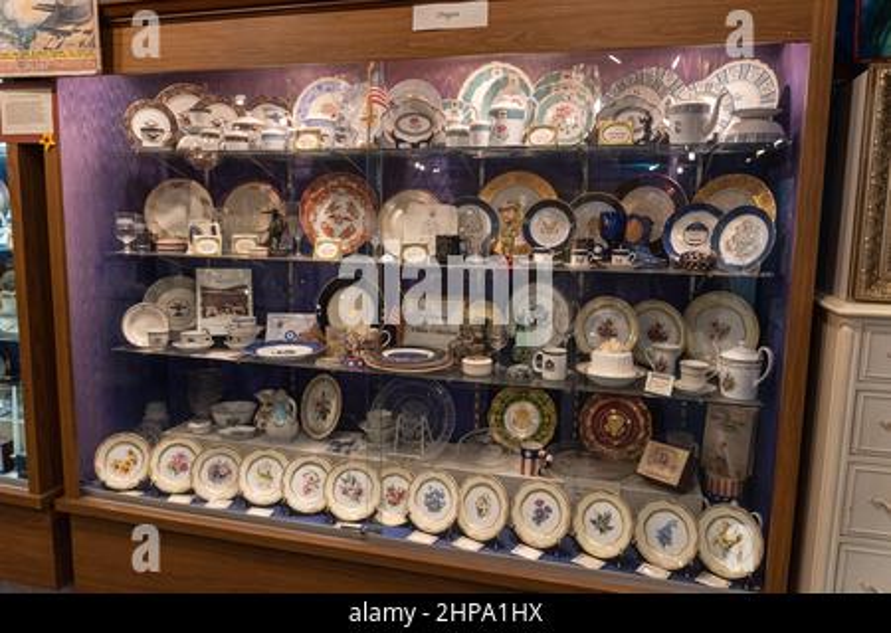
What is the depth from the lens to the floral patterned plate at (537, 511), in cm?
187.3
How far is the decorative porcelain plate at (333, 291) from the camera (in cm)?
217.0
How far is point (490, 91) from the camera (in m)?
1.983
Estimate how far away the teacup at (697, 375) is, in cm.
179.6
